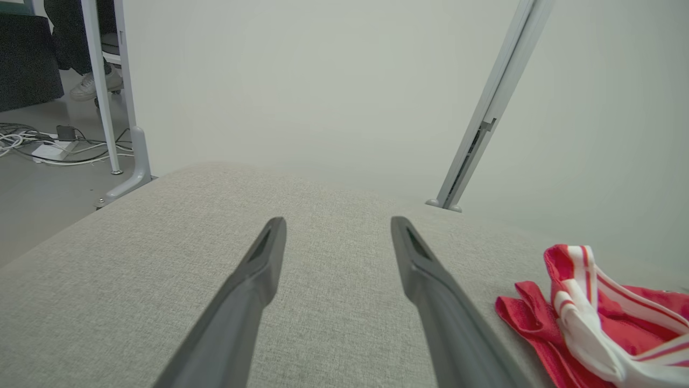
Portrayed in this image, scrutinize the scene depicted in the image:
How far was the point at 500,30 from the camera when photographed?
1.974 feet

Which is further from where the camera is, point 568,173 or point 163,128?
point 163,128

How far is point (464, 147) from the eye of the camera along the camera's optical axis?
745mm

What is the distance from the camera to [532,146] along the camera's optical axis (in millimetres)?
710

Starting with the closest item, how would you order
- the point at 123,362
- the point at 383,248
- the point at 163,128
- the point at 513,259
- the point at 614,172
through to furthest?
the point at 123,362, the point at 383,248, the point at 513,259, the point at 614,172, the point at 163,128

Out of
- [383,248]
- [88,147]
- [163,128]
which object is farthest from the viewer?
[88,147]

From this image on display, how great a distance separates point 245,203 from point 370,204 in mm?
185

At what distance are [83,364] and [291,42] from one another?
0.737 meters

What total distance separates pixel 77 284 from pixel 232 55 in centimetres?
69.5

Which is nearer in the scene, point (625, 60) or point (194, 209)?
point (194, 209)

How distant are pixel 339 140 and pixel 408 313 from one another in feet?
2.023

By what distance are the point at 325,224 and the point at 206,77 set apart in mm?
676

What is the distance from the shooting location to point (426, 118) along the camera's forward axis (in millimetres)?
719

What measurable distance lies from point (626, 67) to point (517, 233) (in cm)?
56.1

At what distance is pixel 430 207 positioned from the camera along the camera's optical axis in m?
0.464

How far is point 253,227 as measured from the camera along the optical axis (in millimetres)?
303

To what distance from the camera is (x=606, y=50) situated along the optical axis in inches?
22.94

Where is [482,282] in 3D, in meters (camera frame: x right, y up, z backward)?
(0.155, -0.088, -0.296)

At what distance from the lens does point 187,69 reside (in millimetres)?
737

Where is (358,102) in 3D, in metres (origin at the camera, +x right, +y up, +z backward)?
(0.036, 0.283, -0.721)

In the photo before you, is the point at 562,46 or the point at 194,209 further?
the point at 562,46

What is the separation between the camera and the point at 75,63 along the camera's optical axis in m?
1.409

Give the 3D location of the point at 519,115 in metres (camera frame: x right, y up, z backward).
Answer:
(0.457, 0.237, -0.679)
